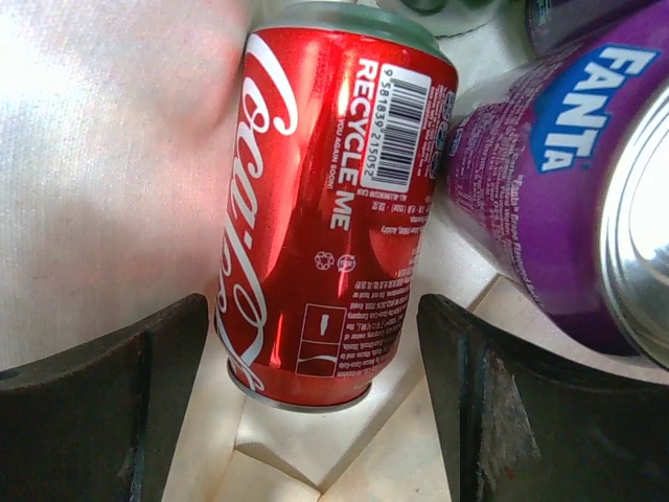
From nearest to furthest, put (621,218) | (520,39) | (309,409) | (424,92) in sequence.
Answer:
(621,218)
(424,92)
(309,409)
(520,39)

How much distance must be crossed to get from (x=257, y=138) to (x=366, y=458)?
15.2 cm

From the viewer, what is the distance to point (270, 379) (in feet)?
0.40

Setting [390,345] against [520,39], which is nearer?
[390,345]

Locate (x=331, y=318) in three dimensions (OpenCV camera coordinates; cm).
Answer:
(-0.1, 1.8, 11.7)

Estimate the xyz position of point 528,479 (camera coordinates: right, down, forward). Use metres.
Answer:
(0.035, 0.041, 0.075)

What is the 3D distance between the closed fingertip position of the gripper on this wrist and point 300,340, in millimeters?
32

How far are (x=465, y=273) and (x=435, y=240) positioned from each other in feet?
0.06

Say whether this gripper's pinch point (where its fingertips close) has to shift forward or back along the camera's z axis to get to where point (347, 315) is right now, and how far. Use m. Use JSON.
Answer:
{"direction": "back", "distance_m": 0.031}

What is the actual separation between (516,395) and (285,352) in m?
0.07

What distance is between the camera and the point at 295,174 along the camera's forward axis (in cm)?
10.7

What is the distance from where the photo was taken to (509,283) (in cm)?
17.1

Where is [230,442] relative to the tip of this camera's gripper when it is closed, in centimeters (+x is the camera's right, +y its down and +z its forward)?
(-3.9, 6.7, 3.4)

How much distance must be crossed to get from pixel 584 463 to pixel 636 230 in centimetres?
3.6

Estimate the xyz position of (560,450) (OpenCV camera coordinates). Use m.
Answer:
(0.035, 0.031, 0.064)

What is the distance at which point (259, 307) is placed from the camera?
0.12 meters

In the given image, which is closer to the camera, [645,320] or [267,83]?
[645,320]

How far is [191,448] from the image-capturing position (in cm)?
16.1

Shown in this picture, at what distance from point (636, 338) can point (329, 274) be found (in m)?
0.07

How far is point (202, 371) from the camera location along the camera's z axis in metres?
0.16

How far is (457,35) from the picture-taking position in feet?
0.50

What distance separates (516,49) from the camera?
0.16m

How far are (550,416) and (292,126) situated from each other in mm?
84

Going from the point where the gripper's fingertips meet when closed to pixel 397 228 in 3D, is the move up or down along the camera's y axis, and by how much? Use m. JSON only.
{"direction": "up", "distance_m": 0.024}

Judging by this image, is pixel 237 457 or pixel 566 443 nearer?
pixel 566 443

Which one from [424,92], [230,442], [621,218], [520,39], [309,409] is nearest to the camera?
[621,218]

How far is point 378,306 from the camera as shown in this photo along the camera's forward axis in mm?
122
